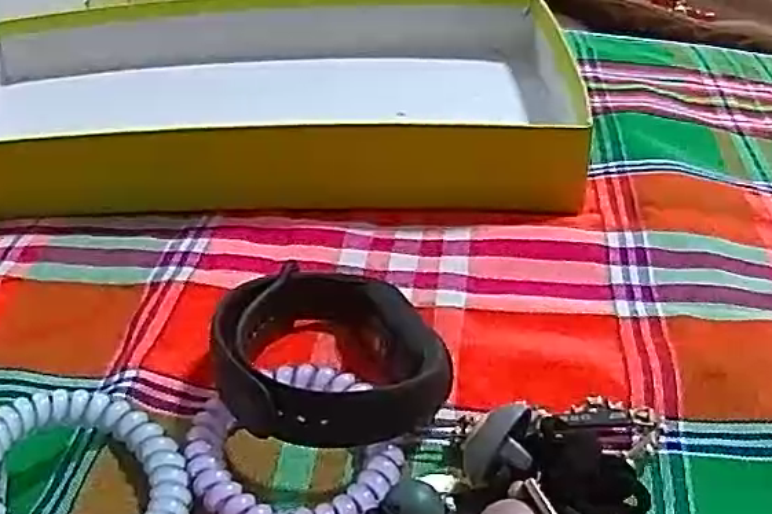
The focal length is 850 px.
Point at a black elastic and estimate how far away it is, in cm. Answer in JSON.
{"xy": [368, 311], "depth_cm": 22.2}
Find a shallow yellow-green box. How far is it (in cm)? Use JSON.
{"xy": [383, 94], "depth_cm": 35.3}
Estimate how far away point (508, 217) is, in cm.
27.6
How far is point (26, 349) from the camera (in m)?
0.234
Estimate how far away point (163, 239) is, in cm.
27.4
